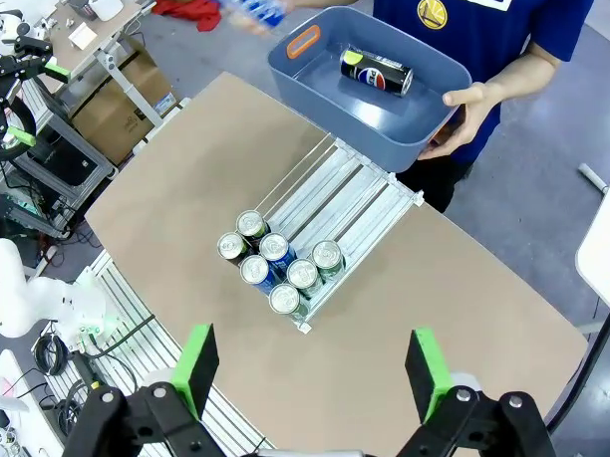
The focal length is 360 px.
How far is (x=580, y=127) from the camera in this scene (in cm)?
166.1

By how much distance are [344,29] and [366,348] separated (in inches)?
23.96

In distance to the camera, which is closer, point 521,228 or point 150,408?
point 150,408

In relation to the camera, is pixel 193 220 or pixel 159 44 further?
pixel 159 44

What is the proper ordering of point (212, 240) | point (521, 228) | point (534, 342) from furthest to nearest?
point (521, 228) > point (212, 240) > point (534, 342)

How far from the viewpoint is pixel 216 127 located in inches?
35.84

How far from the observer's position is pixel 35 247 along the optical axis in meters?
1.94

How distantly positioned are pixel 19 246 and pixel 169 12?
7.049ft

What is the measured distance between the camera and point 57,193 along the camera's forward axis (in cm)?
174.5

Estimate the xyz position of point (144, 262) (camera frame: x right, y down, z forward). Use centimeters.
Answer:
(-39.4, 8.2, 81.6)

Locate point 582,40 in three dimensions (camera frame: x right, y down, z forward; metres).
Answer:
(2.139, -1.470, 1.878)

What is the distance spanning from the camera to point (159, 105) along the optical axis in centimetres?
199.2

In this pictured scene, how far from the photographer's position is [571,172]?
1599mm

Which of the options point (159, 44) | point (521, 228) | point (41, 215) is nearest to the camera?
point (521, 228)

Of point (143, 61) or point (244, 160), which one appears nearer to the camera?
point (244, 160)

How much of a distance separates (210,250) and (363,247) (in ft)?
1.12

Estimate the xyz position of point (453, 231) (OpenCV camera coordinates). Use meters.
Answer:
(0.317, 0.006, 0.725)

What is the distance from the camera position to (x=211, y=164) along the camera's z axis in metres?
0.87

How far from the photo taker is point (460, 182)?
1695 millimetres

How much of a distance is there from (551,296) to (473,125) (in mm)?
1454

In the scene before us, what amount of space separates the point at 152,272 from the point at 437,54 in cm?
75.3

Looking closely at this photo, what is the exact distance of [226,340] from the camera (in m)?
0.73

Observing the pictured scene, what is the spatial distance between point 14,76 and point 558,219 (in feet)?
6.86
